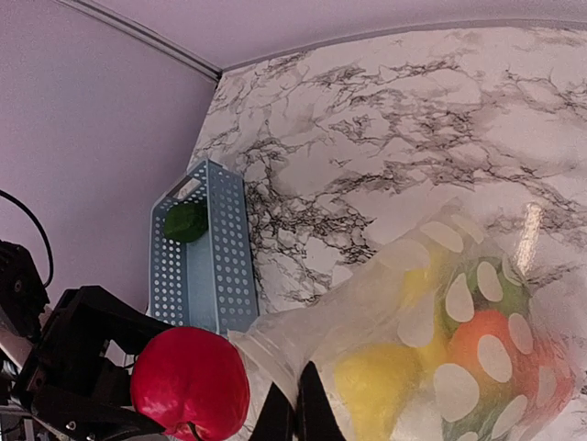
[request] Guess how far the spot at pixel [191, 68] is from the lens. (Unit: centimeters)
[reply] 75.3
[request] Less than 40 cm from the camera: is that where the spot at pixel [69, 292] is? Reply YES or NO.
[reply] YES
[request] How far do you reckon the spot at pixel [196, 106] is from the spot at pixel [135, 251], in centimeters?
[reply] 41.3
